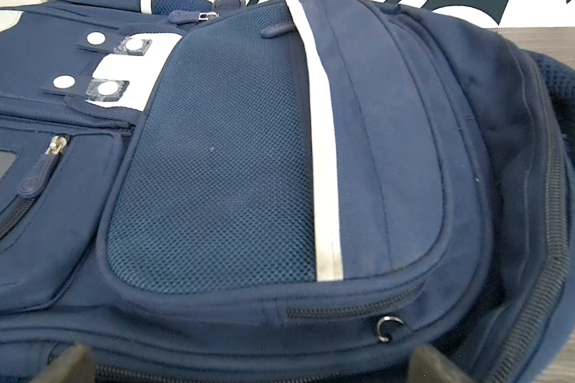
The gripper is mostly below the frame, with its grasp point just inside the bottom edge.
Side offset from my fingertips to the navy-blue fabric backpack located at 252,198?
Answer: right: 0.6 cm
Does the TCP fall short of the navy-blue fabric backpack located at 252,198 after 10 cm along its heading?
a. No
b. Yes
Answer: a. No
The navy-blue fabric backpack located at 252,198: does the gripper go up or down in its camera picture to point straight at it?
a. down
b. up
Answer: b. up
